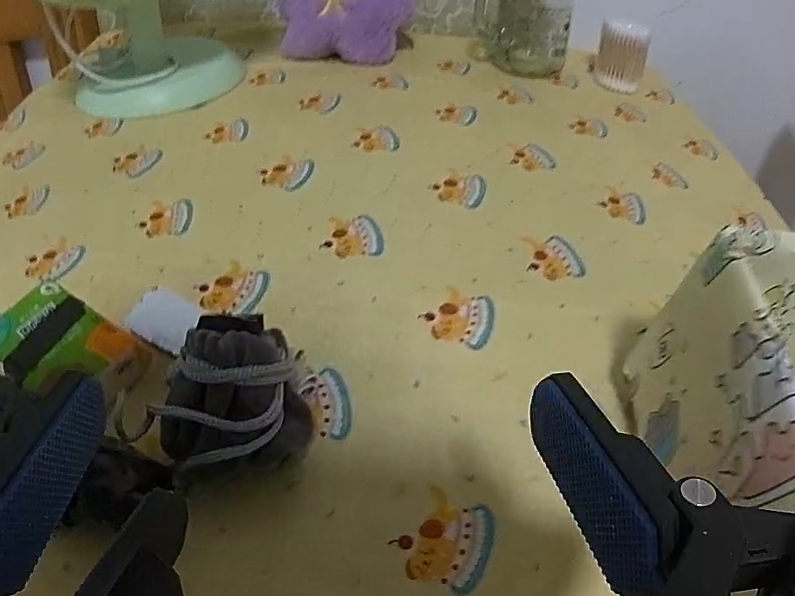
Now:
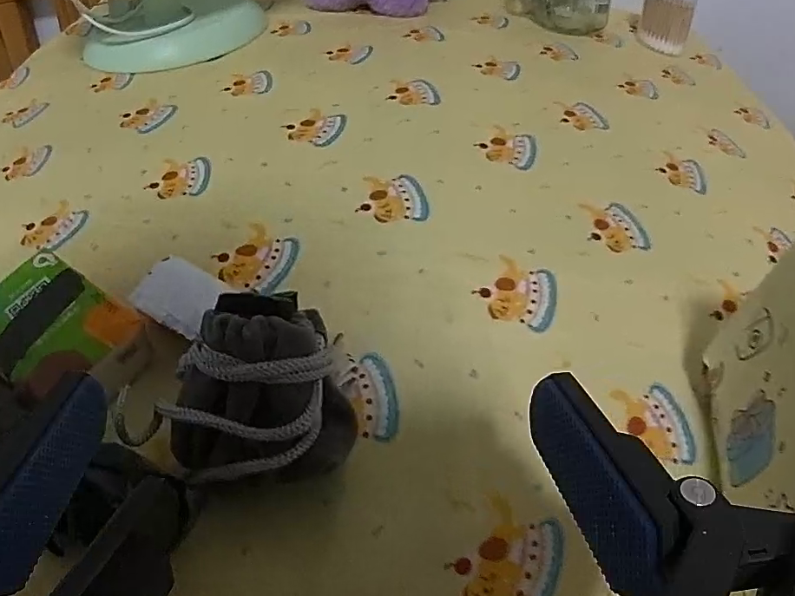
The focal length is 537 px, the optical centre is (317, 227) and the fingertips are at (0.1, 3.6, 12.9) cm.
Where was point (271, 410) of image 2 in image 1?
[242, 407]
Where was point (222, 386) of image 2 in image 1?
[202, 388]
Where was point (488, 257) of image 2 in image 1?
[434, 286]
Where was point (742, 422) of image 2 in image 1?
[656, 421]
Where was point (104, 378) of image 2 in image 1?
[103, 382]
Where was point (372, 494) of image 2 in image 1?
[327, 481]
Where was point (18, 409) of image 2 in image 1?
[31, 406]
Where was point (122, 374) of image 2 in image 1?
[120, 382]
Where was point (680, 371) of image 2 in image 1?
[606, 381]
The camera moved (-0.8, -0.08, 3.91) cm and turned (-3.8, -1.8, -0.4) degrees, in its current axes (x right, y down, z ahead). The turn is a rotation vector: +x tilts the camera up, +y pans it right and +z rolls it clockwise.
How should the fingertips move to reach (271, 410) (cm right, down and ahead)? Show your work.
In image 1: (242, 407)
Lens distortion: small
With the camera's turn undone = (242, 407) rotated by (3.8, 1.8, 0.4) degrees = (259, 367)
Shift in y = 367 − 410 = -43 px
Pixels from centre = 367 − 227 = 140 px
Depth = (focal length × move down − pixels from centre × move ahead) ÷ shift = (537 × (-0.08) − 140 × 3.91) ÷ (-43) = (-42.96 − 547.4) ÷ (-43) = -590.36 ÷ (-43) = 13.7 cm
Right of the camera ≈ -1.2 cm
Down from the camera ≈ 4.9 cm
Offset = (right, down, depth) − fingertips = (-1.2, 4.9, 13.7) − (0.1, 3.6, 12.9) = (-1.3, 1.3, 0.8) cm
Between the fingers? maybe
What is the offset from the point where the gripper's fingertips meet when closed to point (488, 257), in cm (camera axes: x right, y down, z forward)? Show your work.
In image 1: (434, 286)
Lens distortion: too large to triangulate
Depth by eye ≈ 23.8 cm
Right of the camera ≈ 7.9 cm
Down from the camera ≈ 1.4 cm
Offset = (right, down, depth) − fingertips = (7.9, 1.4, 23.8) − (0.1, 3.6, 12.9) = (7.8, -2.2, 10.9) cm
Between the fingers? no
